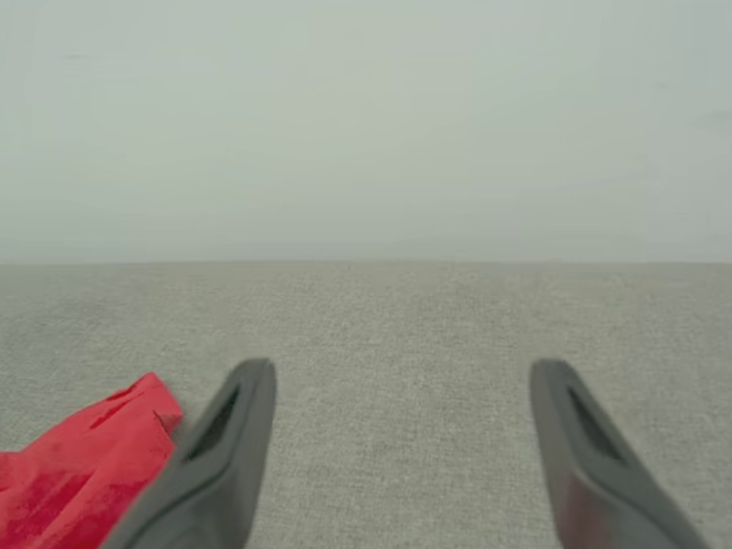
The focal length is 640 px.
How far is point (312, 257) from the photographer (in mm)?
758

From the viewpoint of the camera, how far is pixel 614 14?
22.42 inches

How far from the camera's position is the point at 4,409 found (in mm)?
400

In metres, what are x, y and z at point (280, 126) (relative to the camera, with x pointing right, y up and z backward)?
(-0.089, 0.155, -0.691)

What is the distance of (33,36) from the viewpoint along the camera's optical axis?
2.327 feet

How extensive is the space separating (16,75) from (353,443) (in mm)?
634

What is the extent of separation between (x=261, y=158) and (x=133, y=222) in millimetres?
197

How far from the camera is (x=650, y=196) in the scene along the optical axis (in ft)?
2.080

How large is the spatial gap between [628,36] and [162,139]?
489mm

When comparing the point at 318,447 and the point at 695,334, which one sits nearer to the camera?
the point at 318,447

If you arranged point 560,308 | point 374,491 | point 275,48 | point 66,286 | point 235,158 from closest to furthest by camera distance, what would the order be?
1. point 374,491
2. point 560,308
3. point 66,286
4. point 275,48
5. point 235,158

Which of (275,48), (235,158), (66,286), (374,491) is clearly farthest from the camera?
(235,158)

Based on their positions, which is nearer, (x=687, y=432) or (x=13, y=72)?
(x=687, y=432)

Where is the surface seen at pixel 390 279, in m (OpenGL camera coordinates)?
(0.019, -0.004, -0.506)

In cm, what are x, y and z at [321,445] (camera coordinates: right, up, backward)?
(-2.4, -9.2, -33.4)

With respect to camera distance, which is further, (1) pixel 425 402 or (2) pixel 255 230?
(2) pixel 255 230

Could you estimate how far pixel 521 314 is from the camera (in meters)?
0.431

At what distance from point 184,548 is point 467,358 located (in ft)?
1.074

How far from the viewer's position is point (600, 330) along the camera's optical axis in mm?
402

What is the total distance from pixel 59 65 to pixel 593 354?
0.641m

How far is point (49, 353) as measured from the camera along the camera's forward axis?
45.4 centimetres

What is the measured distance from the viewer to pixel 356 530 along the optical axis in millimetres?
283

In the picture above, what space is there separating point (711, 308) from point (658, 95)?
0.259 meters
